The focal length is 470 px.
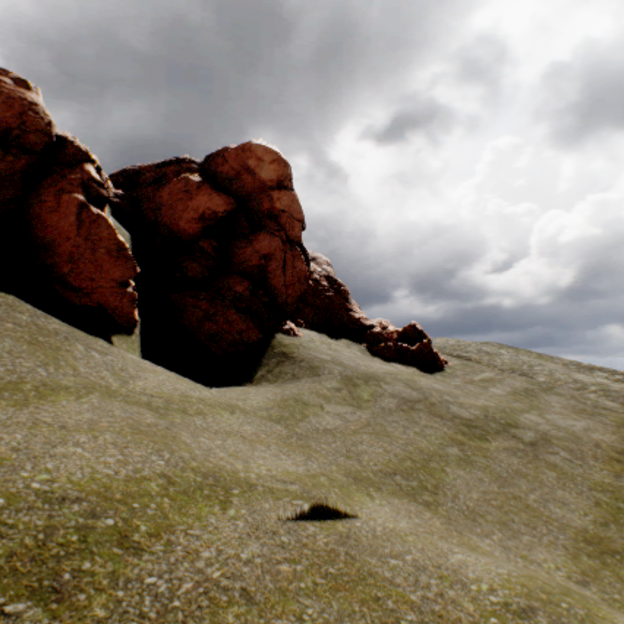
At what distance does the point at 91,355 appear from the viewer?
28.7ft

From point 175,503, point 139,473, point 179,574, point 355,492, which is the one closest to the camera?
point 179,574

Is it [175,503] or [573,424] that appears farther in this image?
[573,424]

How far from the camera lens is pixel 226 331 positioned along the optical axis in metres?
15.1

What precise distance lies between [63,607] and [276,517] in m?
2.31

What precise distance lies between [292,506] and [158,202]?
15.8m

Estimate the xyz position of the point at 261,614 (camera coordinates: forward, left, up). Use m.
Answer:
(3.70, 0.39, -2.31)

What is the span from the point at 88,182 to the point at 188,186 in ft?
23.9

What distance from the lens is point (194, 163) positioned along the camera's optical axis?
20090 millimetres

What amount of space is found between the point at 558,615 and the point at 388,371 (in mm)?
11209

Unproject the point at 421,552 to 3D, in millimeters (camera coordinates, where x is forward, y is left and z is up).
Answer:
(5566, -1246, -2761)

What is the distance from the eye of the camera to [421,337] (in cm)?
1996

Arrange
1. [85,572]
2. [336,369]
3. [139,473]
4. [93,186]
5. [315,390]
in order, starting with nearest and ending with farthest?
[85,572] → [139,473] → [93,186] → [315,390] → [336,369]

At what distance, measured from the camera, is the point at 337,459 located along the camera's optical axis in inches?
347

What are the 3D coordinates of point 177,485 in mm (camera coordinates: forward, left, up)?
(5192, 1471, -1885)

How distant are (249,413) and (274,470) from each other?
308 cm

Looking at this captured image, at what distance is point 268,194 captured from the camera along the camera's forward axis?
63.5 feet

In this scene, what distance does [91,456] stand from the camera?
203 inches

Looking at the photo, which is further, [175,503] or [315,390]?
[315,390]

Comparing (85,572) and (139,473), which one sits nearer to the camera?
(85,572)

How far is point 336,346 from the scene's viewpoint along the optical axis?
18.2 m

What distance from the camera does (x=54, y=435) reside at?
17.3 feet

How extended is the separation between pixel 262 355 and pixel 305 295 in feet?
20.6
